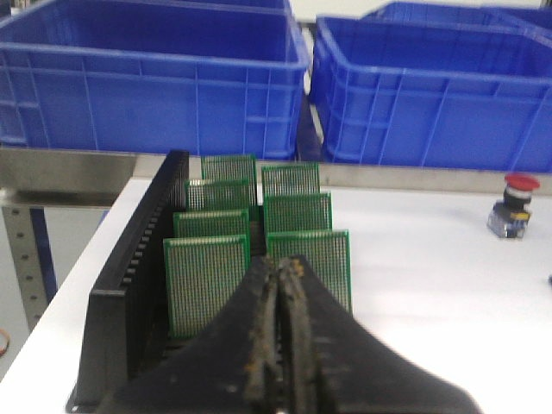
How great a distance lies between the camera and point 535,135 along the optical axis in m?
0.612

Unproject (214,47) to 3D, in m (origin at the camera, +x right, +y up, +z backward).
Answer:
(-0.120, 0.272, -0.819)

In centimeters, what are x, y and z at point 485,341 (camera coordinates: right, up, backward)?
(17.7, -13.1, -36.3)

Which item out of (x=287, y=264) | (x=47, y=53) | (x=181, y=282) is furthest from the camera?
(x=47, y=53)

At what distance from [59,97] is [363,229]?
422mm

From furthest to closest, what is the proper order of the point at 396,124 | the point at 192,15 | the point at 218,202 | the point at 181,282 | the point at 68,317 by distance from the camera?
the point at 192,15
the point at 396,124
the point at 218,202
the point at 68,317
the point at 181,282

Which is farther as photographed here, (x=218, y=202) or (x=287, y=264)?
(x=218, y=202)

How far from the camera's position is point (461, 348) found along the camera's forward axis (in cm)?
35.5

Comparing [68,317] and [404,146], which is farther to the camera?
[404,146]

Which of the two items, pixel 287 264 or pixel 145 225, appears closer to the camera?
pixel 287 264

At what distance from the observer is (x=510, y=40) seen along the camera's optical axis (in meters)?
0.836

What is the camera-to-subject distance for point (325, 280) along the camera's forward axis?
322 mm

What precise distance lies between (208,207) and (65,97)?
0.284 m

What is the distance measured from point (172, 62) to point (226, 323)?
491mm

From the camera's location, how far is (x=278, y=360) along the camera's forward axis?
98 mm

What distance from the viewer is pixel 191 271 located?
307mm

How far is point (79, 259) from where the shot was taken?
421mm

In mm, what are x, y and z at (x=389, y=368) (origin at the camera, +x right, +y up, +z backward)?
(17, -27, -65)

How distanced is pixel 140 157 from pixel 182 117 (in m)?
0.085

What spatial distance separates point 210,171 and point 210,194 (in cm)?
6.2

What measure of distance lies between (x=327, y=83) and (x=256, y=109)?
0.155 meters

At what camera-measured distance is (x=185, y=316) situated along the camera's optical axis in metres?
0.311

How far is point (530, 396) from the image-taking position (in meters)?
0.315
